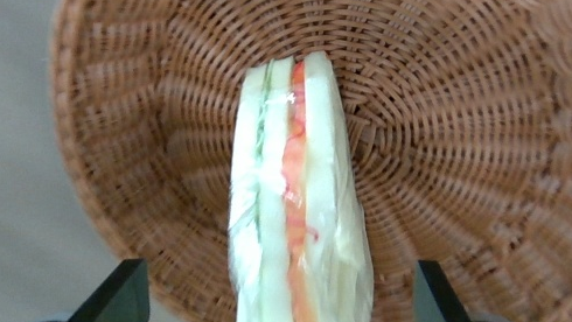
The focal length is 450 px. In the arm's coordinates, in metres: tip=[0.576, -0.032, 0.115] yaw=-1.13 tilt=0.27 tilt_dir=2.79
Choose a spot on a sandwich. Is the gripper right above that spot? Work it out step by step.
Sandwich: at (300, 222)
Spot straight below the gripper: (300, 227)
Error right in the image ~ 0.000 m
Error up in the image ~ 0.001 m
Image right, in the arm's axes = (cos(yaw), sin(yaw)) = (cos(-1.13), sin(-1.13)) = (0.427, -0.904)
Image up, in the arm's axes = (-sin(yaw), cos(yaw)) = (0.904, 0.427)
Move = error right * image right + error up * image up = 0.000 * (0.427, -0.904) + 0.001 * (0.904, 0.427) = (0.001, 0.000) m
Goal = tip + move = (0.576, -0.032) + (0.001, 0.000) = (0.577, -0.032) m
Distance to move = sqrt(0.001**2 + 0.000**2) = 0.001 m
Lined up (within 0.02 m)? 0.001 < 0.02, so yes
